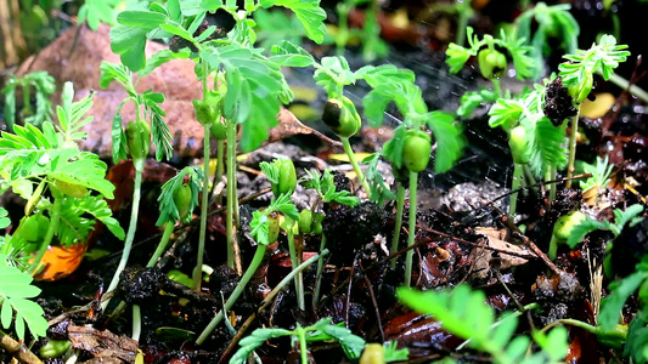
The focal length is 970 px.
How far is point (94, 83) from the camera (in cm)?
49.7
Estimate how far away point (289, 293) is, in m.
0.353
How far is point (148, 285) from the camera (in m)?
0.350
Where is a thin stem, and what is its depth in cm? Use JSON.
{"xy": [203, 211], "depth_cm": 36.7}
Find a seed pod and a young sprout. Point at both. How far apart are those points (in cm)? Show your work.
Seed pod: at (416, 149), depth ≈ 31.3 cm
Young sprout: at (585, 80), depth ≈ 34.7 cm
Difference across the image ≈ 6.8 cm
Depth difference = 34.7 − 31.3 = 3.4 cm
Distance = √(difference across the image² + depth difference²) = √(6.8² + 3.4²) = 7.6 cm
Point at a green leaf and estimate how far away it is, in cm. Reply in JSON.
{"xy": [251, 91], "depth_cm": 29.9}
